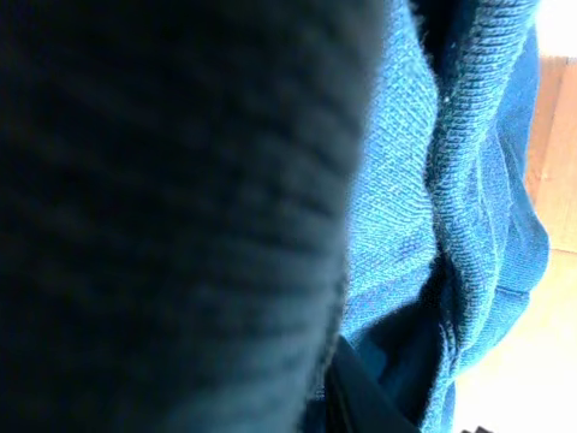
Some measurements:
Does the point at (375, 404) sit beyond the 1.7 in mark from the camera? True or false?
true
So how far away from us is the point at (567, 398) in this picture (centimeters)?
around 82.2 cm
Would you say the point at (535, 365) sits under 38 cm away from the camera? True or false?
false
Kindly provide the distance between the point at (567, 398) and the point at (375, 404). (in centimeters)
around 101.9 cm
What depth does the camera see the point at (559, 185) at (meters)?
around 0.854 m
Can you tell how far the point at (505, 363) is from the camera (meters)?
around 0.894 m
